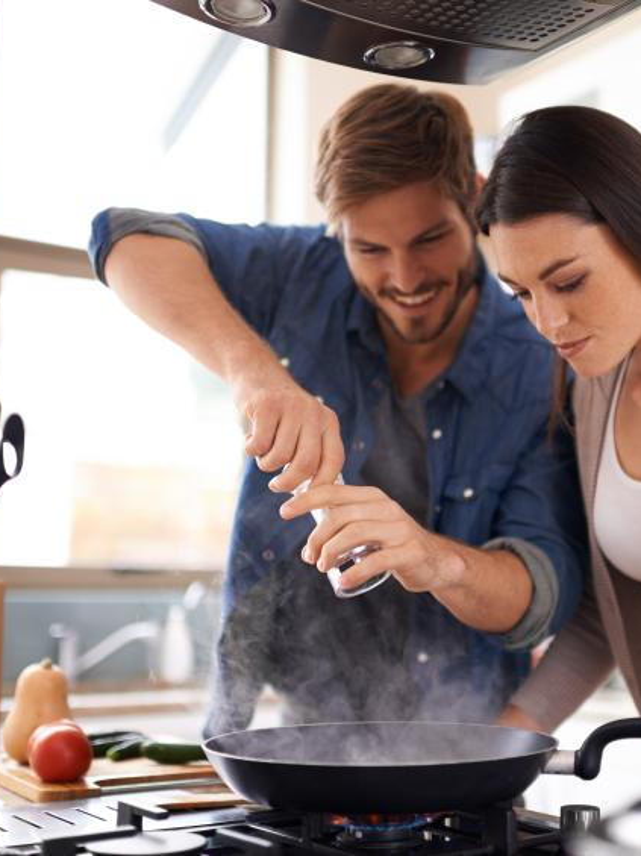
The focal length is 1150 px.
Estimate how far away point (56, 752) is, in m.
1.262
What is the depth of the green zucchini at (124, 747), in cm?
145.1
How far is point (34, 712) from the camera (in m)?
1.536
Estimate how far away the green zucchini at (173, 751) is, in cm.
138.5
